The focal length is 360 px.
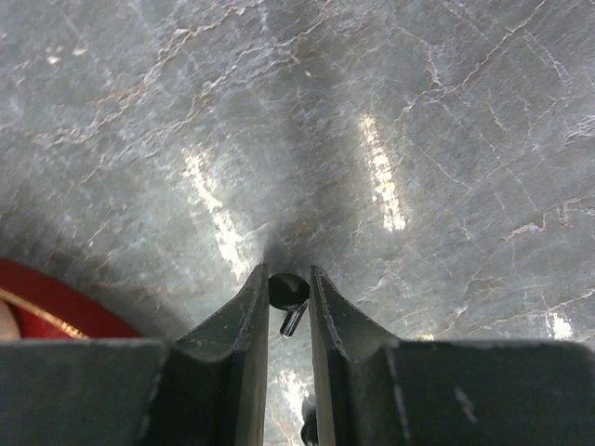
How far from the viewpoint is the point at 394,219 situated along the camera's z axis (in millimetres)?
145

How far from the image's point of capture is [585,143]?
0.131 metres

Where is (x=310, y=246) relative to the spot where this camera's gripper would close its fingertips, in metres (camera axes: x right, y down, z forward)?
(0.008, -0.011, 0.002)

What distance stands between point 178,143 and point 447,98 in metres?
0.101

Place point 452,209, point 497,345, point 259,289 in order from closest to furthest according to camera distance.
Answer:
point 497,345 < point 259,289 < point 452,209

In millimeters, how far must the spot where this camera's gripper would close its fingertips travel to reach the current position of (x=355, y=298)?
32

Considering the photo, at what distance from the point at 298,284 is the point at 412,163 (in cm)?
6.5

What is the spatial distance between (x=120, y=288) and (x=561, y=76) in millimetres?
193

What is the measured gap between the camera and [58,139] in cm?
14.1

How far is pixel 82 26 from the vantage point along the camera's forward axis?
0.127 metres

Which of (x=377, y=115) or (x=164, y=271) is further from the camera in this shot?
(x=164, y=271)

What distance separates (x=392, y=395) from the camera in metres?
0.034

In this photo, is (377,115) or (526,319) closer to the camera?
(377,115)

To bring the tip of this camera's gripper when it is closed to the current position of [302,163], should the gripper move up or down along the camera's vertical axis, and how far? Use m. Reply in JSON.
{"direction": "up", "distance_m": 0.044}

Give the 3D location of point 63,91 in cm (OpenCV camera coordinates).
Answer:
(-8.7, -5.0, 13.5)

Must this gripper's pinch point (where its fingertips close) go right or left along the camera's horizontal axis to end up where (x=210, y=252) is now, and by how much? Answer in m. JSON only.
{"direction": "left", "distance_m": 0.034}

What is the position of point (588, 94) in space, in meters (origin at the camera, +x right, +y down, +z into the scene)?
(0.102, -0.045, 0.126)

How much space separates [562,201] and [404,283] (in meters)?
0.068

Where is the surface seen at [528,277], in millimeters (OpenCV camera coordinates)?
(97, 22, 151)

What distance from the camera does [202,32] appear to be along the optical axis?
0.412 ft

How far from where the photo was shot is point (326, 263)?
0.153 m

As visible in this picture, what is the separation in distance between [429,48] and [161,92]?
97 mm

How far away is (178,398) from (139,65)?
128mm

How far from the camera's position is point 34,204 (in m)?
0.151

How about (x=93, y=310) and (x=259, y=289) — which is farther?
(x=93, y=310)

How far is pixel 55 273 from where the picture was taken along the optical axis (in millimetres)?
162

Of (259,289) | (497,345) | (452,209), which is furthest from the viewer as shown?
(452,209)
